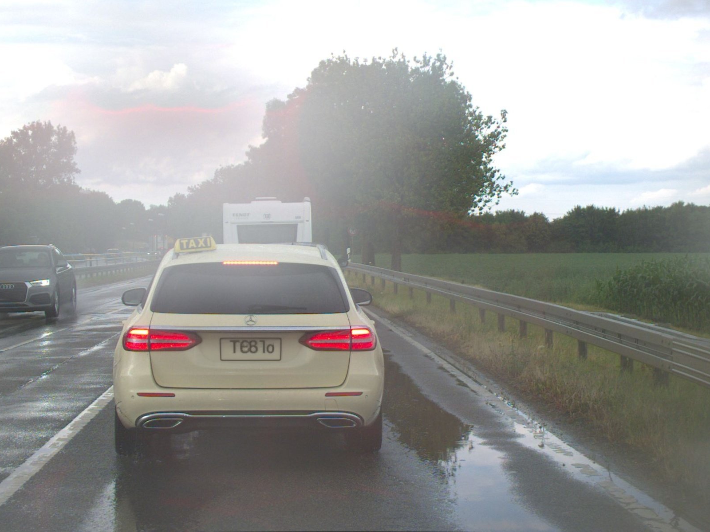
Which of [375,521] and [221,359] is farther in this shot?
[221,359]

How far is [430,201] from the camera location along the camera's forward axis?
75993mm

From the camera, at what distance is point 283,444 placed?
370 inches

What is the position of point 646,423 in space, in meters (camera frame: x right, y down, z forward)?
(2.11, 1.13, 11.03)

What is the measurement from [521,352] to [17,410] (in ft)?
22.2

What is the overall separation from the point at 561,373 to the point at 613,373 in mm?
516

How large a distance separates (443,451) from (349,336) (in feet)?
3.02

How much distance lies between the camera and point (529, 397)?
14.5 metres

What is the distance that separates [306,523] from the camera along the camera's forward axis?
862 cm

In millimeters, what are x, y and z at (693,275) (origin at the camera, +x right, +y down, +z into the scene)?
(8876, 259, 40024)

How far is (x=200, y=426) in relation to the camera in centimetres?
941

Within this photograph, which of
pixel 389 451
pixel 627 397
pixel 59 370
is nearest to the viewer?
pixel 389 451

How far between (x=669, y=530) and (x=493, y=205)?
6448 centimetres

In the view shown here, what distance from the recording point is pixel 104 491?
361 inches

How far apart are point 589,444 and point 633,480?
5.25 ft

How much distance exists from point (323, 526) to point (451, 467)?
1.94m

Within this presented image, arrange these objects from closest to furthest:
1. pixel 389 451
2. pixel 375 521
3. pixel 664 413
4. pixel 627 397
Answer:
pixel 375 521, pixel 389 451, pixel 664 413, pixel 627 397

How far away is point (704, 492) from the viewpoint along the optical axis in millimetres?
8811

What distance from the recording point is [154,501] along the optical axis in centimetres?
932

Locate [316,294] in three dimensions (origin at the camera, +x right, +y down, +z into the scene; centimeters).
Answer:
(-24, 18, 965)

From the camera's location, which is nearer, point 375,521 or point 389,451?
point 375,521

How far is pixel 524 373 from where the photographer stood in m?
16.2

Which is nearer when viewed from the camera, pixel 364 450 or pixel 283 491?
pixel 283 491
